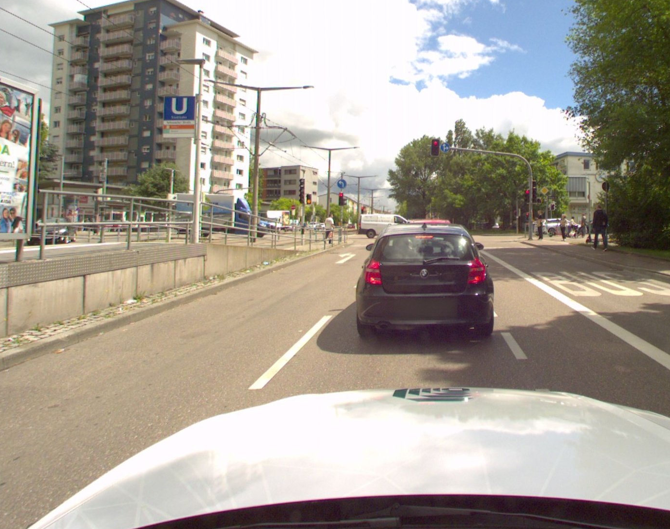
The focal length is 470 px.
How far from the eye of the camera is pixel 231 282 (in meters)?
11.1

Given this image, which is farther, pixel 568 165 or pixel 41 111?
pixel 568 165

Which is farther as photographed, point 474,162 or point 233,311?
point 474,162

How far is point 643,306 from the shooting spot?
275 inches

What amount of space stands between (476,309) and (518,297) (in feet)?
11.2

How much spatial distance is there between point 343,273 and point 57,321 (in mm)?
6941

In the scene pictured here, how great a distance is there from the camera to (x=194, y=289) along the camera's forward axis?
988cm

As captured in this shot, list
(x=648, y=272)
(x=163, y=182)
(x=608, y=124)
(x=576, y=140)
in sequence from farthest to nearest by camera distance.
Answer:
(x=163, y=182)
(x=576, y=140)
(x=608, y=124)
(x=648, y=272)

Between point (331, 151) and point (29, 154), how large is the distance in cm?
4842

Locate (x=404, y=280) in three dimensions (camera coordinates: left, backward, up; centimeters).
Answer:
(-84, -543, -18)

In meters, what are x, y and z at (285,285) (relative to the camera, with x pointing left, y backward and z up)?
(0.97, -10.85, -0.43)

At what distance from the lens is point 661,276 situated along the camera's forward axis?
9.87m

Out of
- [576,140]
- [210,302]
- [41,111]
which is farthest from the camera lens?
[576,140]

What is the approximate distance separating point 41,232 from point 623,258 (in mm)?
14784

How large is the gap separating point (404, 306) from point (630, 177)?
17.6m

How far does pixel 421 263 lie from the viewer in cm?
534

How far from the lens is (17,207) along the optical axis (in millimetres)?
6476

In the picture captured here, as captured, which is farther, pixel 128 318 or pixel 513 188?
pixel 513 188

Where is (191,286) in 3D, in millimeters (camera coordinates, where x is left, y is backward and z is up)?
(2725, -10239, -378)

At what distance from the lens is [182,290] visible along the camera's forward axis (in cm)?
973

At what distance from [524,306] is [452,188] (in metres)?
63.8

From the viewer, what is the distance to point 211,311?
8239 millimetres

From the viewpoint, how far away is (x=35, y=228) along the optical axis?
679 centimetres
